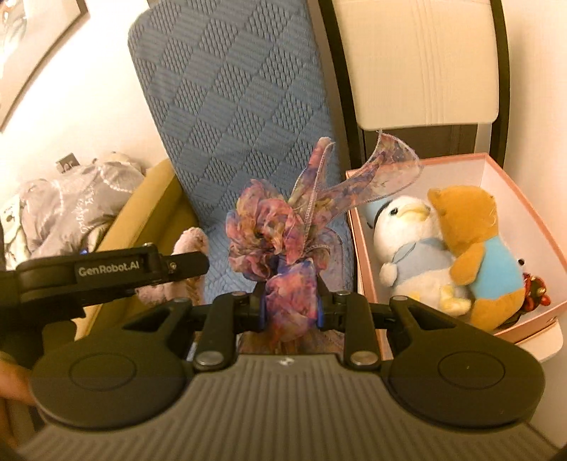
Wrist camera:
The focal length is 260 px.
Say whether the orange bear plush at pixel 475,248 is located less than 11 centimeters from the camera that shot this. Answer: Nope
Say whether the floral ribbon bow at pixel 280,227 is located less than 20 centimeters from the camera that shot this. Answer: Yep
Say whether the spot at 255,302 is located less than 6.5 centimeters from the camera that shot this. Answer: Nope
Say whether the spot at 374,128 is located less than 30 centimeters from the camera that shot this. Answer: Nope
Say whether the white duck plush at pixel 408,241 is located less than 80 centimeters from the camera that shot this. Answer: Yep
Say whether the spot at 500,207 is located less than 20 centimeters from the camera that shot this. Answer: Nope
